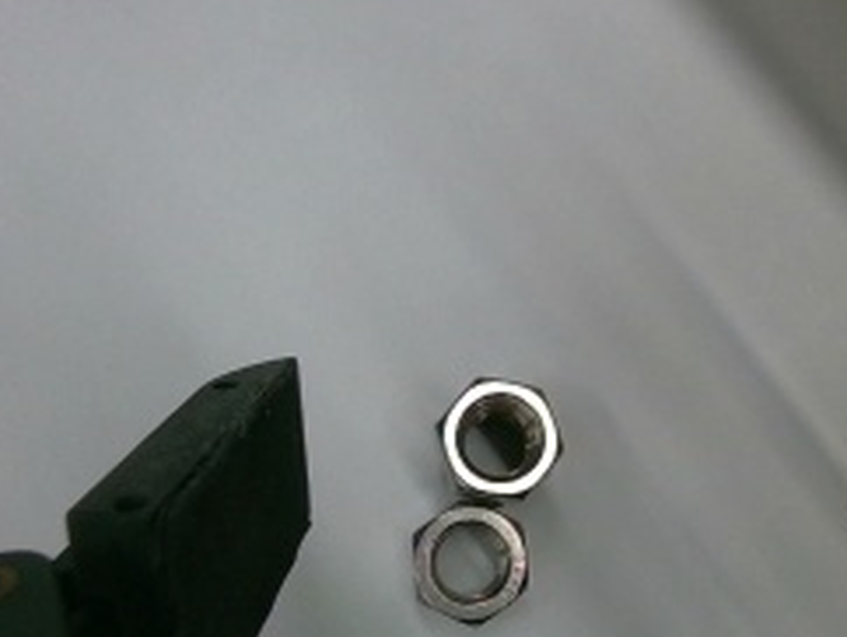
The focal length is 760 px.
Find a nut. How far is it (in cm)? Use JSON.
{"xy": [498, 411], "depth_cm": 15.4}
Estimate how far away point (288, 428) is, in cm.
9.3
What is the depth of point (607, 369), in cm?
16.3
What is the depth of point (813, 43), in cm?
19.0
